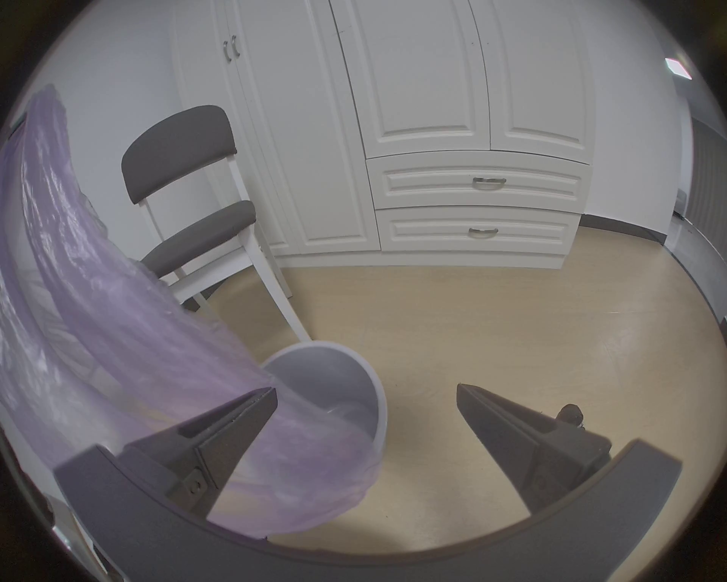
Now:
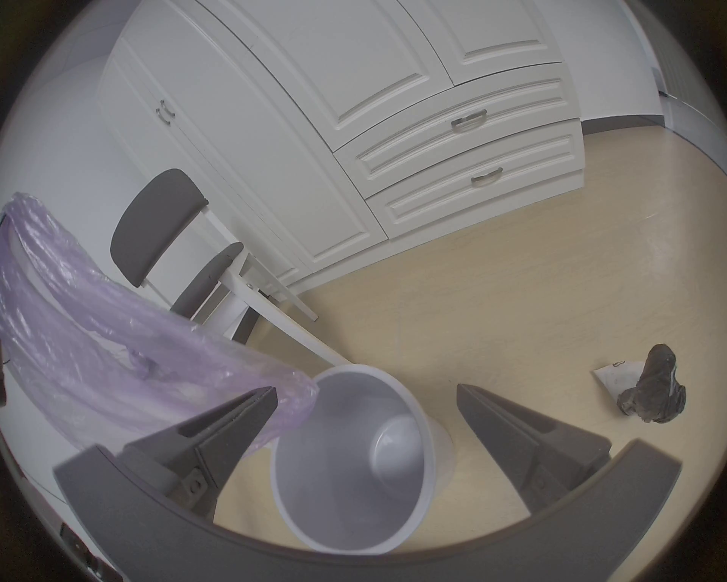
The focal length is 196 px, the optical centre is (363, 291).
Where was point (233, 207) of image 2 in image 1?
[253, 164]
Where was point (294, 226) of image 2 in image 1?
[302, 205]
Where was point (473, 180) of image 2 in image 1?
[470, 230]
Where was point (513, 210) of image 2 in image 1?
[493, 267]
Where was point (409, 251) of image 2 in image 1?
[394, 268]
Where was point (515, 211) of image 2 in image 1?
[494, 268]
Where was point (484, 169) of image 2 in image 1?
[483, 225]
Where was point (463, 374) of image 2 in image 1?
[408, 383]
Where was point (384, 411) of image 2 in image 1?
[337, 393]
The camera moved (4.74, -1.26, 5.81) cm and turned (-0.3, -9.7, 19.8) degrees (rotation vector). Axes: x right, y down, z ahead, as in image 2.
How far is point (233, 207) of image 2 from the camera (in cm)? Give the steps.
Same point in image 1: (253, 164)
Lens distortion: too large to triangulate
Depth by eye ≈ 68.1 cm
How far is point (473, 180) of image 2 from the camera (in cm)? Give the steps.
Same point in image 1: (470, 230)
Lens distortion: too large to triangulate
Depth by eye ≈ 51.8 cm
